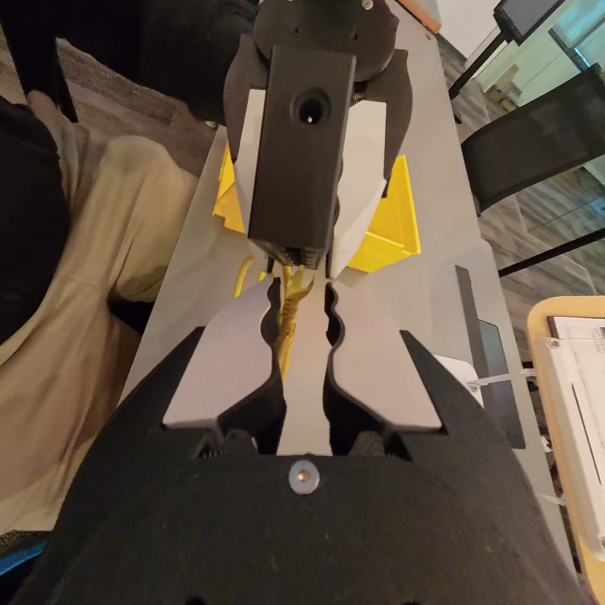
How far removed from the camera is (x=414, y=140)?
2.468 feet

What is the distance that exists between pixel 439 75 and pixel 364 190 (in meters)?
1.421

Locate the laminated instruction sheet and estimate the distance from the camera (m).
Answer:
(576,386), 0.294 m

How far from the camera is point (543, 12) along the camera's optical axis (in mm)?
1051

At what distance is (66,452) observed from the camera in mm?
247

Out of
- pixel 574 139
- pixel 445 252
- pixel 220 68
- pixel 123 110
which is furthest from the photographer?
pixel 123 110

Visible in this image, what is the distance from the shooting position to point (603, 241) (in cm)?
415.9

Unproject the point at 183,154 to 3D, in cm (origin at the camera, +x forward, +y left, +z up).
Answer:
(119.9, 56.3, 70.0)

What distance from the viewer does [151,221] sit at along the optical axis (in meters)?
0.340

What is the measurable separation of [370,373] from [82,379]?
1.049ft

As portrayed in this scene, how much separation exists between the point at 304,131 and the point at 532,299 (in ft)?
10.053

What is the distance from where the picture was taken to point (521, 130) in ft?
3.442

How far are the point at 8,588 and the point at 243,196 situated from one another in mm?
887

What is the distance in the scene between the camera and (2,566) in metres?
0.480

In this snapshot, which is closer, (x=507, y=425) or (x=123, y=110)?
(x=507, y=425)

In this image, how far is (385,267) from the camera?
496mm

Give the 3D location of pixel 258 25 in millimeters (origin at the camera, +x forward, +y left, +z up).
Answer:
(131, 23, 143)

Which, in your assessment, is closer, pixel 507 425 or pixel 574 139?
pixel 507 425
